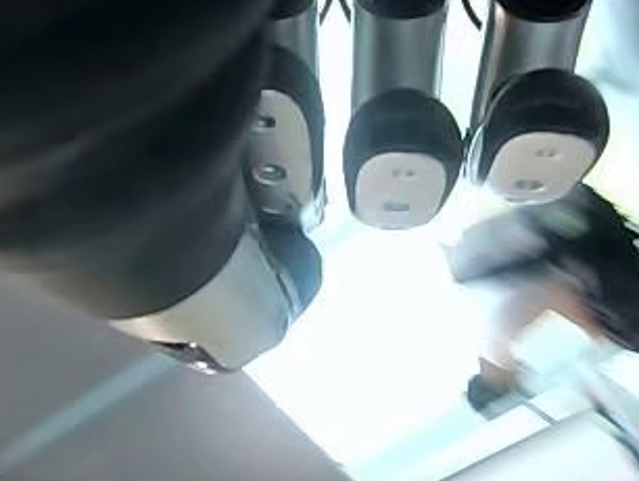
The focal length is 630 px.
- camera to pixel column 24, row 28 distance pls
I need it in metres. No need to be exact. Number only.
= 0.06
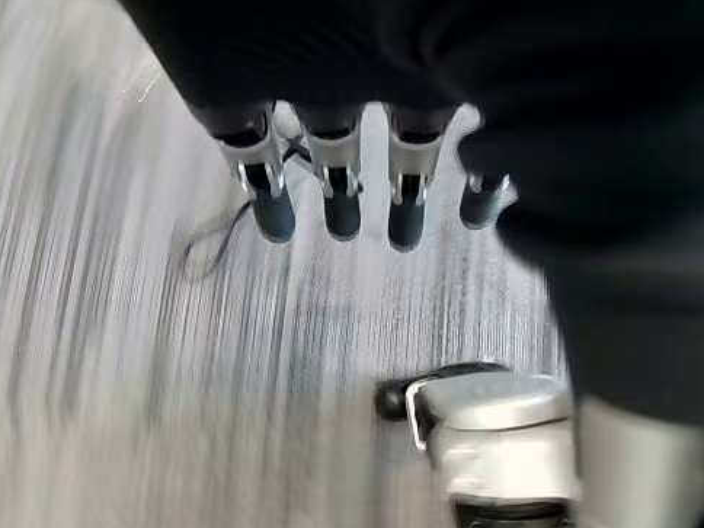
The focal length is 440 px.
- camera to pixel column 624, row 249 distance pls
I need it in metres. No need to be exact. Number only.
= 0.06
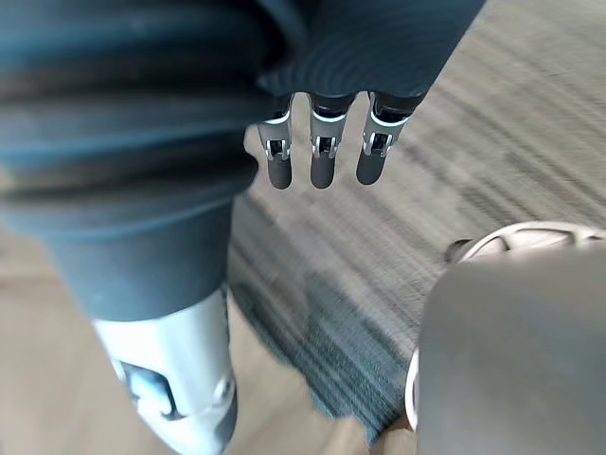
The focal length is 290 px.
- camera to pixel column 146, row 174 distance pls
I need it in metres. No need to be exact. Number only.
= 0.06
